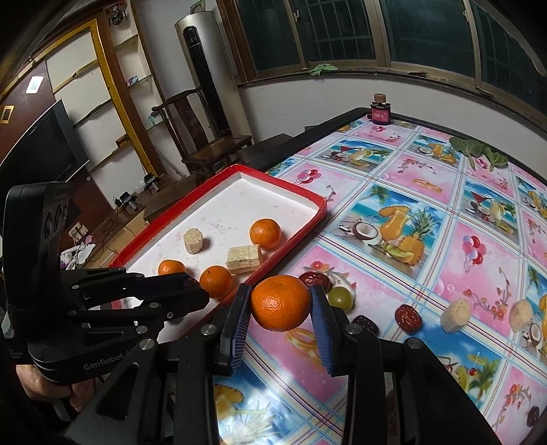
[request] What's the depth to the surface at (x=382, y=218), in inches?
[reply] 10.1 inches
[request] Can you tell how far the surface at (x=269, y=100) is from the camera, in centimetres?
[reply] 161.0 centimetres
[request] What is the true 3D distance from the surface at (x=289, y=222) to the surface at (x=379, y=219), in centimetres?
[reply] 12.3 centimetres
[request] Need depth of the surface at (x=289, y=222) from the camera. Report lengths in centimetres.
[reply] 28.1 centimetres
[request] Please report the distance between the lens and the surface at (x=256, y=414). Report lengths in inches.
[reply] 5.2 inches
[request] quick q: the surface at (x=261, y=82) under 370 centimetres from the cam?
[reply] yes
